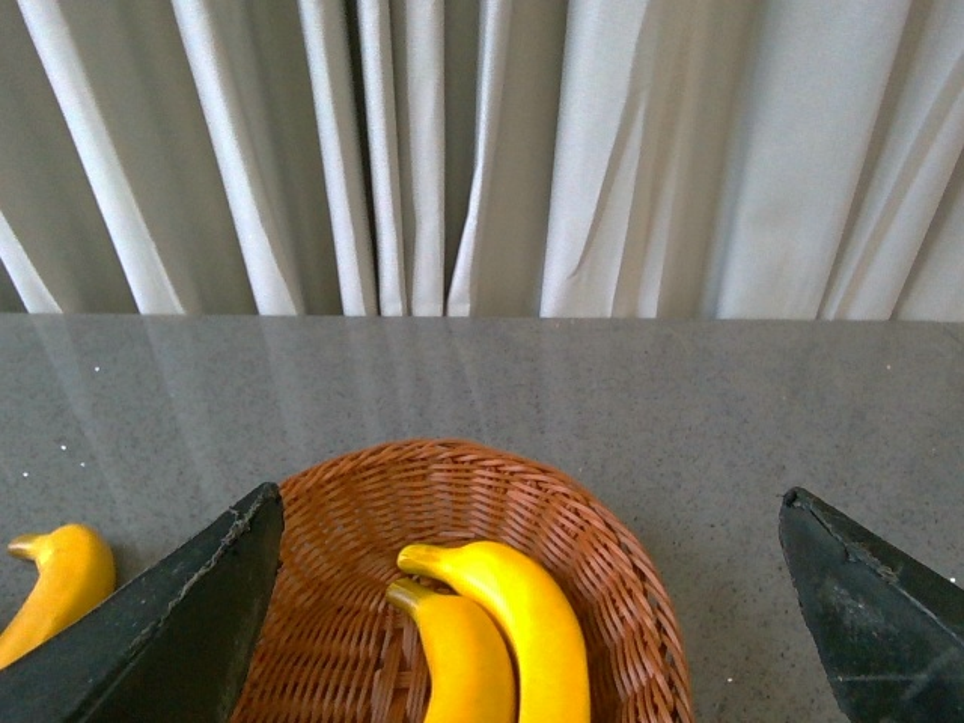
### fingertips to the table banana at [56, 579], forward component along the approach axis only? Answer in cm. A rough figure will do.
15 cm.

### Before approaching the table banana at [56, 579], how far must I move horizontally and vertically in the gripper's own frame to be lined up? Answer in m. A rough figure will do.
Left: 0.25 m, down: 0.20 m.

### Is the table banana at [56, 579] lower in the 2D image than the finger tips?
Yes.

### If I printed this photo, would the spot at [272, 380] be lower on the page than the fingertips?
No.

